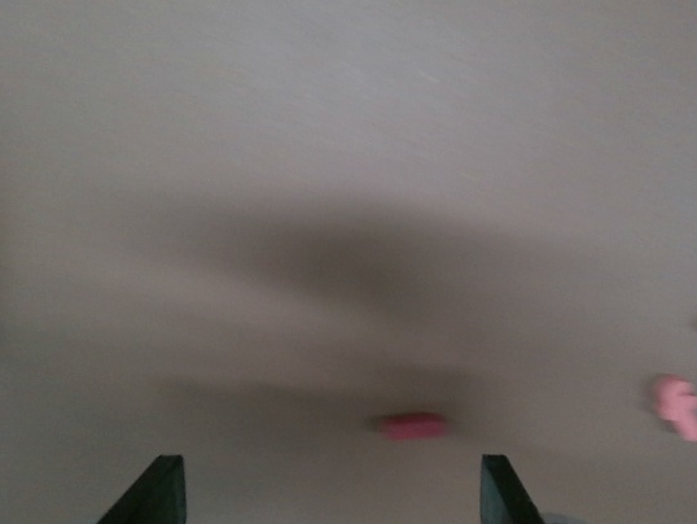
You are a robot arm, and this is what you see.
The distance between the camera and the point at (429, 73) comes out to twenty-one centimetres.
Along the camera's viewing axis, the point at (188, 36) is twenty-one centimetres out.
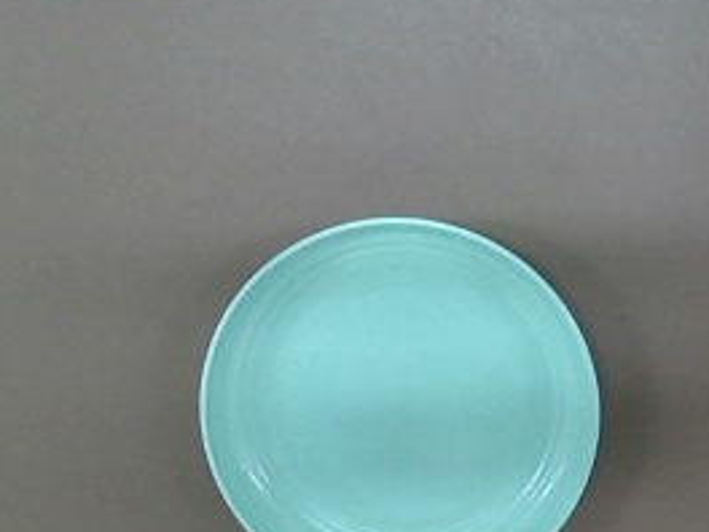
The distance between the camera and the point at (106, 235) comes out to fifty-five centimetres.
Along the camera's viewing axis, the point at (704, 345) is fifty-one centimetres out.
